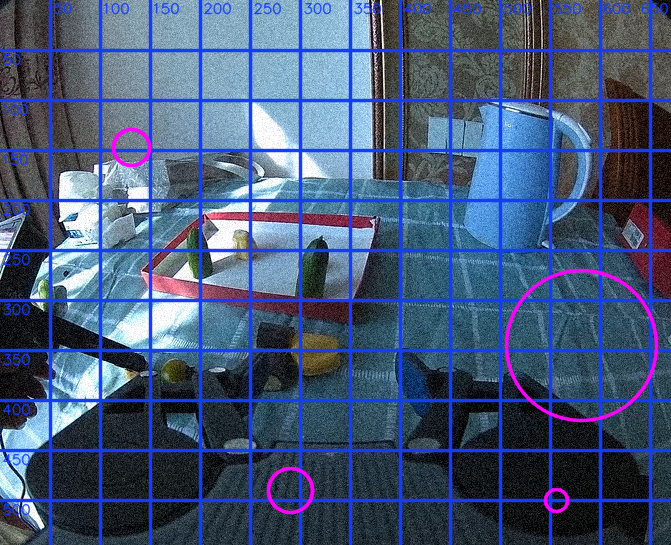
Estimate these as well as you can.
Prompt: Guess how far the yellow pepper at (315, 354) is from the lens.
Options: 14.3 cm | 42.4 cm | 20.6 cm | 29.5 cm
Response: 29.5 cm

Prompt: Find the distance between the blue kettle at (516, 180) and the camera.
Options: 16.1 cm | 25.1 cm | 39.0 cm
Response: 39.0 cm

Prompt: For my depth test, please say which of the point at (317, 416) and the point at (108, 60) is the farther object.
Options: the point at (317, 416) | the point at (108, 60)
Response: the point at (108, 60)

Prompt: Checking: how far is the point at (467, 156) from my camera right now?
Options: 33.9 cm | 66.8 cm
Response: 66.8 cm

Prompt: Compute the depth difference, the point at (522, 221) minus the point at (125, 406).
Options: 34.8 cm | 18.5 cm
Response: 34.8 cm

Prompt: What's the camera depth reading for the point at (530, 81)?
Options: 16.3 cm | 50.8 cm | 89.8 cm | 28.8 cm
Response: 50.8 cm

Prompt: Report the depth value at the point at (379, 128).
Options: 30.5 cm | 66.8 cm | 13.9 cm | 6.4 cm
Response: 66.8 cm

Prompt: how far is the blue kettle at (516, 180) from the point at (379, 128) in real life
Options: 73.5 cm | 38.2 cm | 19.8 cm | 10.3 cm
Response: 38.2 cm

